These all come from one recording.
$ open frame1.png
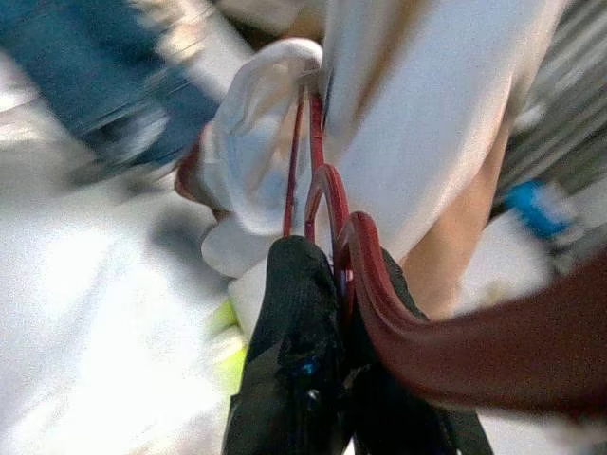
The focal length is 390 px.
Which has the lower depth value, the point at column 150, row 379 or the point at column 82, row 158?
point at column 150, row 379
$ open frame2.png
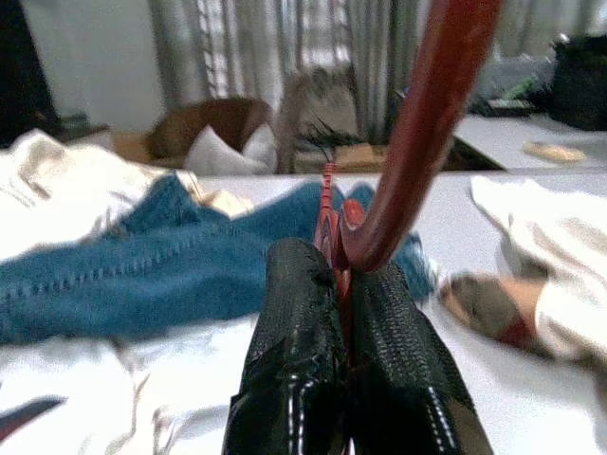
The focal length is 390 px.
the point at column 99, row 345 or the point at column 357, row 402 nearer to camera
point at column 357, row 402
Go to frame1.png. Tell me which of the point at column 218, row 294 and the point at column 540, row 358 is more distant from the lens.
point at column 218, row 294
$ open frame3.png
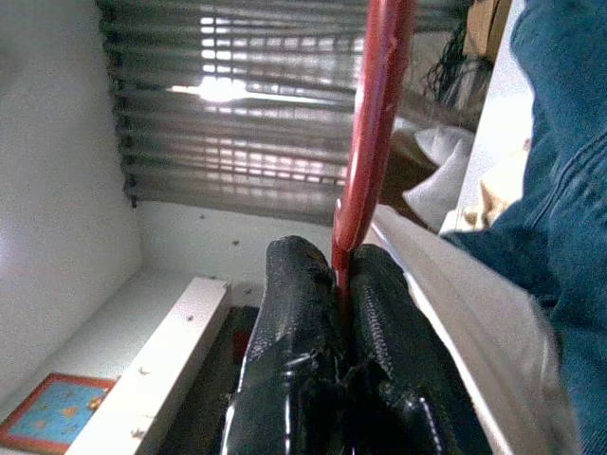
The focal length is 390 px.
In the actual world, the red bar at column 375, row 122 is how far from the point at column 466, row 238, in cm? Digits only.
28.4
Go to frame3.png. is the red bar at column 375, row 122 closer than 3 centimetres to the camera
no
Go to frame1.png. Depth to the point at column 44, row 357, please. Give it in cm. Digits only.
23.8
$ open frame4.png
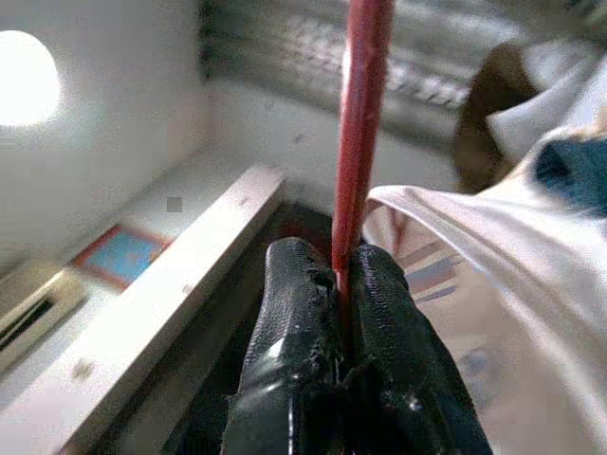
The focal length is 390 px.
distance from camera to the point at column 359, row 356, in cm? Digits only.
6.3
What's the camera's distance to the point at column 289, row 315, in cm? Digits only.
6.5
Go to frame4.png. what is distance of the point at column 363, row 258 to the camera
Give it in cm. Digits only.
7.8
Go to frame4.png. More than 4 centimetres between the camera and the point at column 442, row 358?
yes
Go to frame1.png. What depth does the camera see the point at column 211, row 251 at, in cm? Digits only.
33.0
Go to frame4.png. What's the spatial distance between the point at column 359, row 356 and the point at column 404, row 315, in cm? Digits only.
1.1
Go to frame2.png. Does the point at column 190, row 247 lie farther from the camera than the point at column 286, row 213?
no
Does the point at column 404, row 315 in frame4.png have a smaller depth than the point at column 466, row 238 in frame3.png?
yes
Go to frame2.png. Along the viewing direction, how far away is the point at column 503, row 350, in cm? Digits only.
30.7
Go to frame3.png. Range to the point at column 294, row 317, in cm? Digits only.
6.3
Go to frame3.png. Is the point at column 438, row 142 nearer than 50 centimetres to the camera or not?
no
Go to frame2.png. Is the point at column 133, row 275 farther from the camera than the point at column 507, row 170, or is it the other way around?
point at column 507, row 170
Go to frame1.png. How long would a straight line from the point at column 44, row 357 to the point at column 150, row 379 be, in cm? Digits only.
6.5
